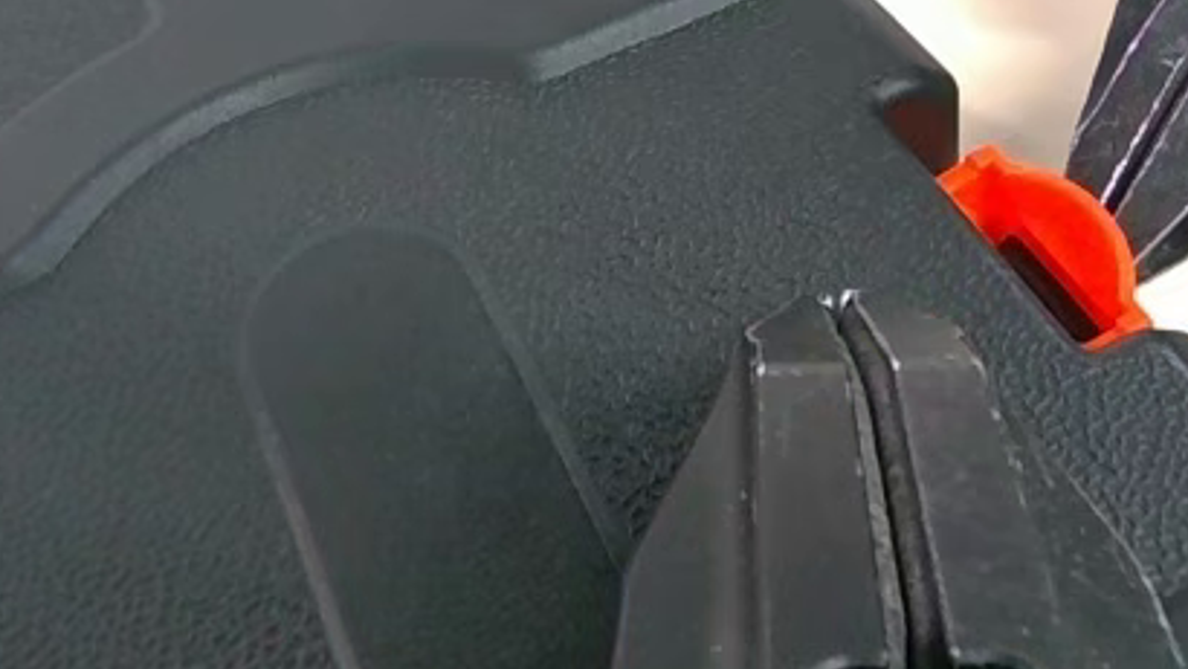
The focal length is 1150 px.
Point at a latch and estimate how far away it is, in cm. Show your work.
Position in the image: (1035, 221)
Edges: (977, 148), (1140, 329)
Size in pixels = √((1140 - 977)² + (329 - 148)²) = 244 px
Actual size ≈ 2.5 cm
Distance = focal length × actual size / size in pixels = 1150 × 2.5 / 244 = 11.8 cm
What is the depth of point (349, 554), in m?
0.094
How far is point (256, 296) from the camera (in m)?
0.113
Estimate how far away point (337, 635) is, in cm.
9.0
